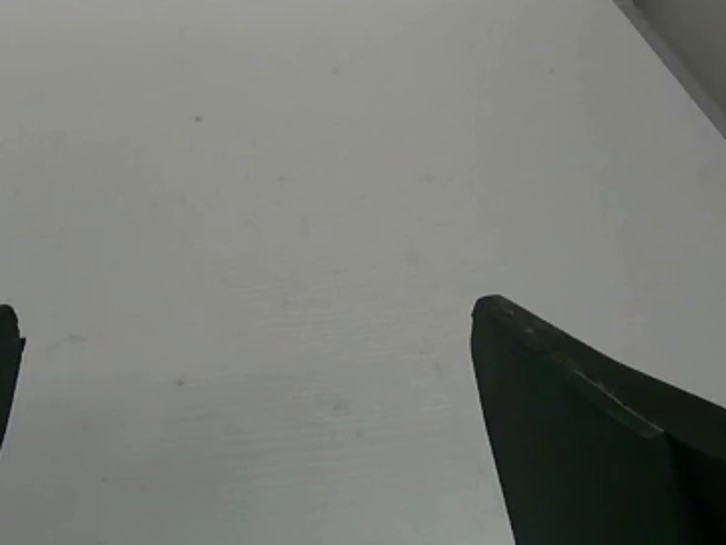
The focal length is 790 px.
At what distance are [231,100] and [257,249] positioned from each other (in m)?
0.10

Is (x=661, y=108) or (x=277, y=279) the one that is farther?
(x=661, y=108)

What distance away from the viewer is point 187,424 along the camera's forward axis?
11.16 inches

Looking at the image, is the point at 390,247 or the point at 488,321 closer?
the point at 488,321

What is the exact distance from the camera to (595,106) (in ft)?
1.40

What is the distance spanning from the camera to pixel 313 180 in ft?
1.21

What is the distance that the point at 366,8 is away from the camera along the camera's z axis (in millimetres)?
469

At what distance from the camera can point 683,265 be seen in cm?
35.8

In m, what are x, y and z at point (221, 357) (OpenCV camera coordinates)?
(-0.055, 0.032, 0.303)

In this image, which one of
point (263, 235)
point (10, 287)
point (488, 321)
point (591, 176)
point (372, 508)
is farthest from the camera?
point (591, 176)

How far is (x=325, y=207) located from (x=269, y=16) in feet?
0.53

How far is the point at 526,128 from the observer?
1.343 ft

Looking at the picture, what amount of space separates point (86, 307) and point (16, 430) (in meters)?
0.06

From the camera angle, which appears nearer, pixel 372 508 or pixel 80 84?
pixel 372 508

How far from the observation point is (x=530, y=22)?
475 millimetres

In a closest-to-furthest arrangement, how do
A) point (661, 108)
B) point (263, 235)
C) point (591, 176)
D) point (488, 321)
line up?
point (488, 321)
point (263, 235)
point (591, 176)
point (661, 108)

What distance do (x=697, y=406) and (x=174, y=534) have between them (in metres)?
0.20

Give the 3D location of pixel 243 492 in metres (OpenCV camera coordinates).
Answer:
(-0.041, 0.075, 0.270)

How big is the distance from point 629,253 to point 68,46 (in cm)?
31.2

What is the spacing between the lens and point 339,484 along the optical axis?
0.28m

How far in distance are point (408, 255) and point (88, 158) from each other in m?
0.16

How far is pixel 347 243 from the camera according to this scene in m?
0.35

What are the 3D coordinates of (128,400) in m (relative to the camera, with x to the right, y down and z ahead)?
(-0.087, 0.047, 0.287)
